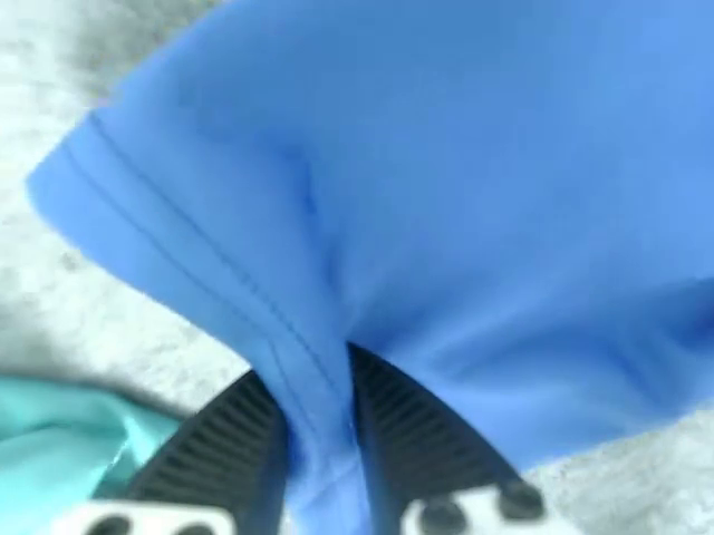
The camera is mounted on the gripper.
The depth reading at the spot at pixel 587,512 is two hundred seven millimetres.
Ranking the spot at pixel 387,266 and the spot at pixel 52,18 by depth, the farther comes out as the spot at pixel 387,266.
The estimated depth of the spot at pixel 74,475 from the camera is one hundred twenty-eight millimetres.
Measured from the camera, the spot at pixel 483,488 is eighty millimetres away.
